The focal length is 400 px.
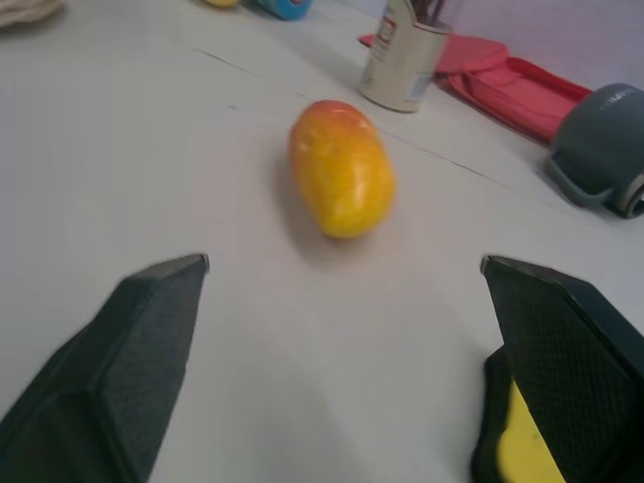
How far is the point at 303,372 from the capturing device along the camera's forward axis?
158 mm

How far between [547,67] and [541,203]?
39.5cm

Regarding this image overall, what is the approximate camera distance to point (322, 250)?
223 mm

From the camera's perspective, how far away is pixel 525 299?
8.1 centimetres

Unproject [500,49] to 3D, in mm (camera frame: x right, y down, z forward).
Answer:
(252, -262, 541)

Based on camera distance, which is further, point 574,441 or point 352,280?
point 352,280

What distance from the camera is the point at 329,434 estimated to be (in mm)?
143

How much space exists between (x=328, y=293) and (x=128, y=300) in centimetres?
13.9

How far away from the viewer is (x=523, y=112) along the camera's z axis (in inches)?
17.54

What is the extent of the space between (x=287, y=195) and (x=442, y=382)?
0.140m

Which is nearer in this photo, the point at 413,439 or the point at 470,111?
the point at 413,439

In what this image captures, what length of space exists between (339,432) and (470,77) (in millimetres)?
435

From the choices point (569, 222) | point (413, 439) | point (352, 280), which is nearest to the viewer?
point (413, 439)

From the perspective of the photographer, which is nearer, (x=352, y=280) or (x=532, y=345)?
(x=532, y=345)

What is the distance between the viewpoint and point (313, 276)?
0.207m

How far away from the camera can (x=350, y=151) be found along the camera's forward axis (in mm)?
214

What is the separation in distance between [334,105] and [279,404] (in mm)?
176

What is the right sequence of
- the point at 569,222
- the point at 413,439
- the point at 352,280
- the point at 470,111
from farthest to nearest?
1. the point at 470,111
2. the point at 569,222
3. the point at 352,280
4. the point at 413,439

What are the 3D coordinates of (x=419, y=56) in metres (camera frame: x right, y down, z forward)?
(0.093, -0.167, 0.359)

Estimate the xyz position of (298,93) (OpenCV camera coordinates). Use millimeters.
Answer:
(-17, -135, 364)

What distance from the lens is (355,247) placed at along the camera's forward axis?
23.1 cm

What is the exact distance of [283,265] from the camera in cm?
20.7

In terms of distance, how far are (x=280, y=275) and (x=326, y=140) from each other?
0.078 meters
